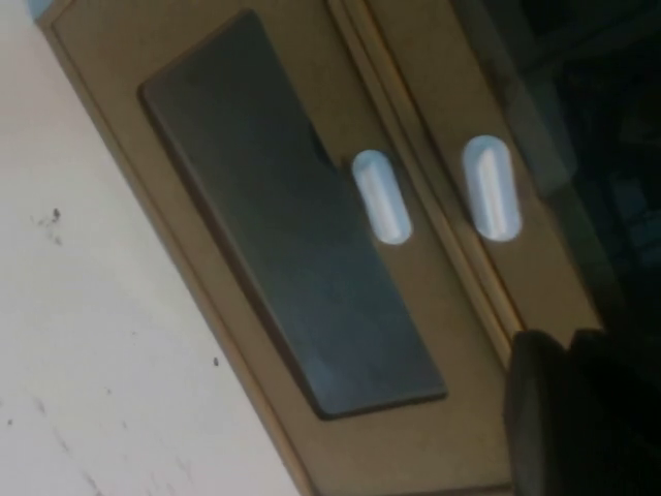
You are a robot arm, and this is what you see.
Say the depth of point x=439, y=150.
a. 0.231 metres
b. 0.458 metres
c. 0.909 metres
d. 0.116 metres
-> a. 0.231 metres
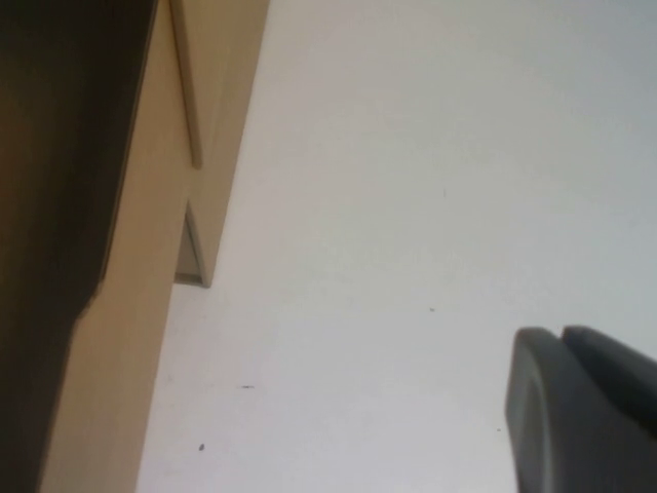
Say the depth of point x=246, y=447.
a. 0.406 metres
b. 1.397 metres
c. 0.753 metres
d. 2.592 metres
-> a. 0.406 metres
